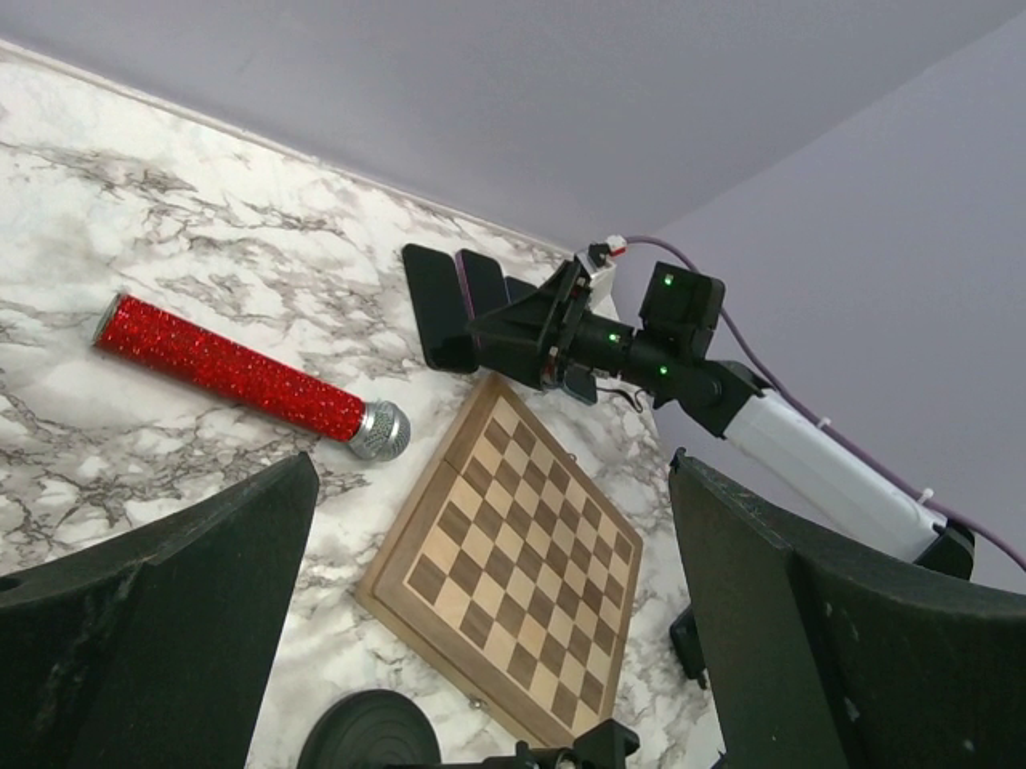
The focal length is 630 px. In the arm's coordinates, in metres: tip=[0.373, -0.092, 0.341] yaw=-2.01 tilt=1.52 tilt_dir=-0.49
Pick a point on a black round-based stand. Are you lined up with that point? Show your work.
Black round-based stand: at (375, 729)
Spot straight below the gripper: (60, 674)
Offset right in the image ≈ 0.192 m
Offset up in the image ≈ -0.009 m
Image right, in the arm's axes = (cos(yaw), sin(yaw)) = (cos(-2.01), sin(-2.01)) = (-0.425, -0.905)
Image up, in the arm's axes = (-sin(yaw), cos(yaw)) = (0.905, -0.425)
Move = offset right × image right + offset up × image up = 0.192 × (-0.425, -0.905) + (-0.009) × (0.905, -0.425) = (-0.090, -0.170) m
Goal = tip + move = (0.373, -0.092) + (-0.090, -0.170) = (0.283, -0.262) m
Length of the move = √((-0.090)² + (-0.170)²) = 0.192 m
Lined up (within 0.02 m)? 0.192 ≥ 0.02, so no
